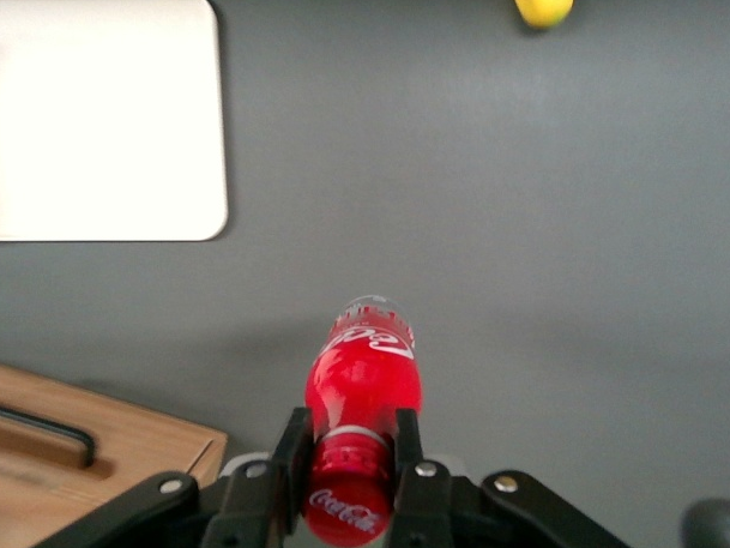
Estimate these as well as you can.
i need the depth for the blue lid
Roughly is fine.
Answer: I can't find the blue lid in this picture.
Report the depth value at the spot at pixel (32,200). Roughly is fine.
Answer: 53 cm.
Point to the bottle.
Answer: (359,378)
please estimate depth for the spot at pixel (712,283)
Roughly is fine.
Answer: 53 cm.
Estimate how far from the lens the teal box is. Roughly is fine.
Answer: I can't spot any teal box.
